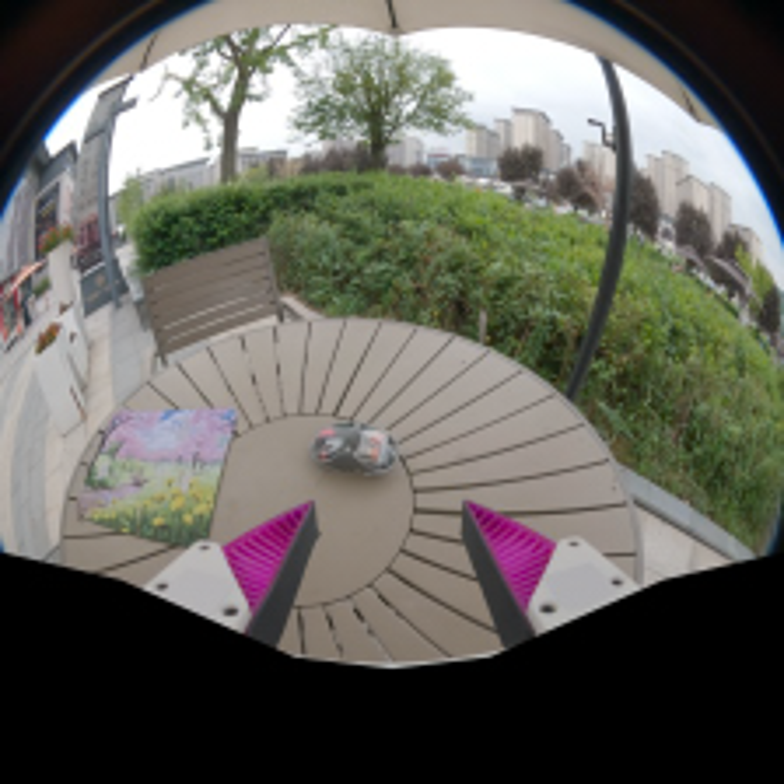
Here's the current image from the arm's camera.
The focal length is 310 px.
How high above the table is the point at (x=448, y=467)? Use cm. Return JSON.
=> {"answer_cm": 0.0}
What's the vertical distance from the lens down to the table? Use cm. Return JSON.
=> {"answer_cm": 28.6}
